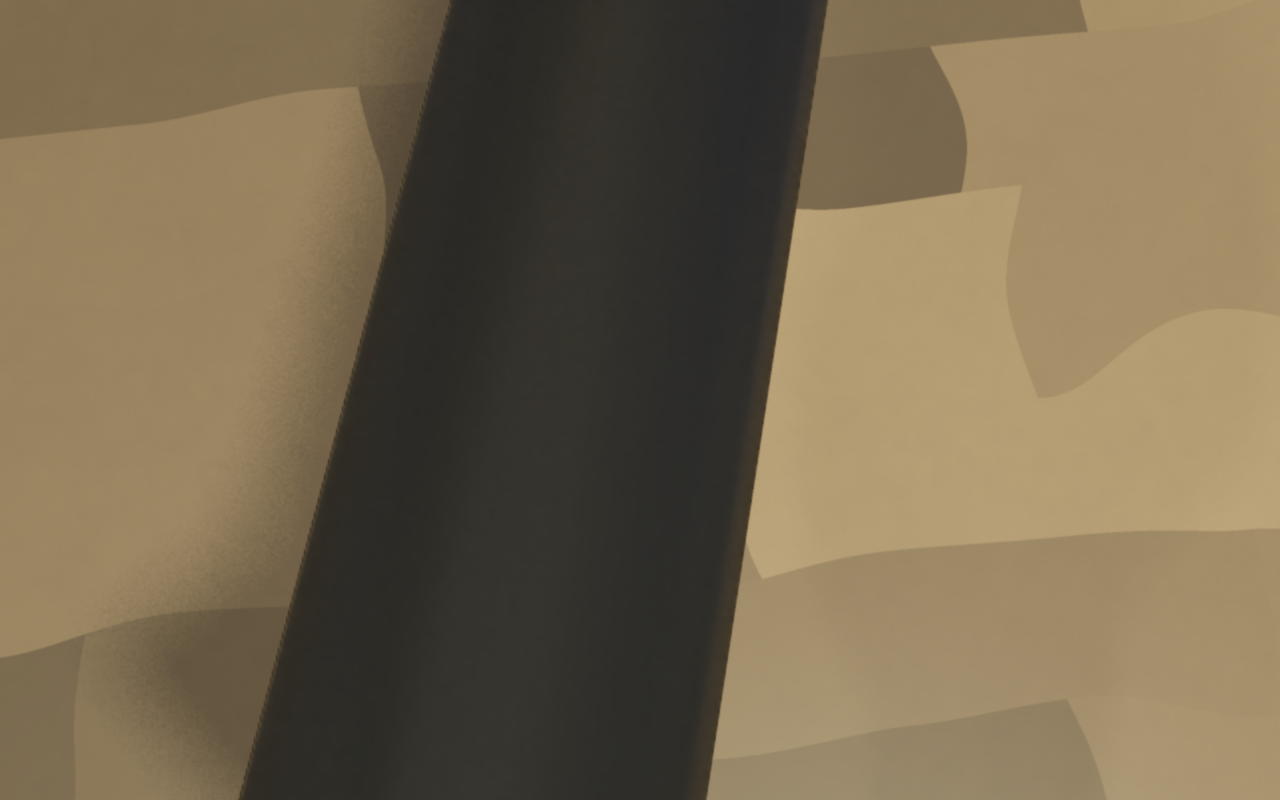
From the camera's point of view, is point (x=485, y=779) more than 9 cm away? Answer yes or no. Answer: yes
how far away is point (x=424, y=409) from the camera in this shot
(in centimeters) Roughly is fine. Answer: 20 cm
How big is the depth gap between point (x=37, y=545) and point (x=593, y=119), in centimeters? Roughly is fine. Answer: 25 cm
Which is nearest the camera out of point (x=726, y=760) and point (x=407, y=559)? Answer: point (x=407, y=559)
